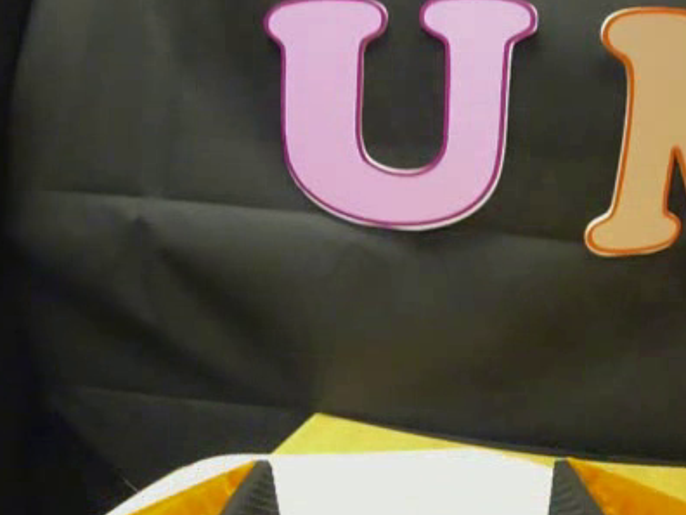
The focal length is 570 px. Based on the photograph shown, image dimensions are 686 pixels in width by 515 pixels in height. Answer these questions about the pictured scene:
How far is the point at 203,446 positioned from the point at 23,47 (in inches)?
29.30

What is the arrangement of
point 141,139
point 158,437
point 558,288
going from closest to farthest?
point 558,288 → point 141,139 → point 158,437

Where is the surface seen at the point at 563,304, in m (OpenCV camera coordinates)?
(0.256, 0.066, 0.602)

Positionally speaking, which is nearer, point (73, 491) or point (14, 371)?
point (14, 371)

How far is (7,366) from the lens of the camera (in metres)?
0.715

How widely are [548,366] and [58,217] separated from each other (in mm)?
711

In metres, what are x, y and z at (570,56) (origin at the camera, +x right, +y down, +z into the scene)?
(0.239, -0.242, 0.509)

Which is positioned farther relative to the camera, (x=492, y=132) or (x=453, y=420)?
(x=453, y=420)

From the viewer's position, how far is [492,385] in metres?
0.665

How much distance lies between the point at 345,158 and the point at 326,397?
0.379 metres

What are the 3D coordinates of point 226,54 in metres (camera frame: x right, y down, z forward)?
(-0.155, -0.285, 0.640)

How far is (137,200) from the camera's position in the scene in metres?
0.711

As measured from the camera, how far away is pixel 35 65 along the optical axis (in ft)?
2.194

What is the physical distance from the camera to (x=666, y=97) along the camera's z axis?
480 millimetres

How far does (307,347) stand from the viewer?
0.727 meters

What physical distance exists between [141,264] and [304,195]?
268mm

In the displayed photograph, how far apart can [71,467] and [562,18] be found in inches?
43.25

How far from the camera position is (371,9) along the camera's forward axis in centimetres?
56.5

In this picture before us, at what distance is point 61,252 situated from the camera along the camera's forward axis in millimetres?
743

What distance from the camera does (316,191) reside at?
0.660 m

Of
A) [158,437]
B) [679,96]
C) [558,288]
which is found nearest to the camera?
[679,96]

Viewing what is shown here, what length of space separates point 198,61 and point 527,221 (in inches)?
18.45

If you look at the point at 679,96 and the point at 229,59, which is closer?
the point at 679,96
